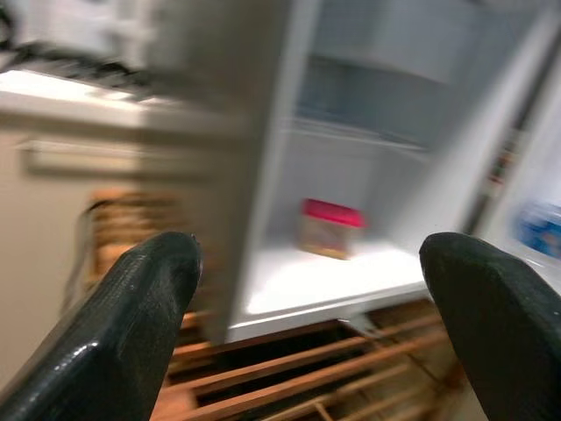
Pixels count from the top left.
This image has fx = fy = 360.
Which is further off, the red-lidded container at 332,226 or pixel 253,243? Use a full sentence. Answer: Measured from the camera, the farther of the red-lidded container at 332,226 and pixel 253,243 is the red-lidded container at 332,226.
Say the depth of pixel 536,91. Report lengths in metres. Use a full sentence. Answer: Along the camera's viewing axis, pixel 536,91 is 0.448 metres out.
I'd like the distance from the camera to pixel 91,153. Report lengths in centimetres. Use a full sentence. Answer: Pixel 91,153 appears at a camera distance of 63.6 centimetres.
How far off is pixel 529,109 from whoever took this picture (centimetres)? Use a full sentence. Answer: Pixel 529,109 sits 45.4 centimetres from the camera.
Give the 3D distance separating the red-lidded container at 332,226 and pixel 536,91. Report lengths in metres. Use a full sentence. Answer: The actual distance between the red-lidded container at 332,226 and pixel 536,91 is close to 0.313 metres.
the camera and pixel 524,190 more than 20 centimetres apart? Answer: Yes
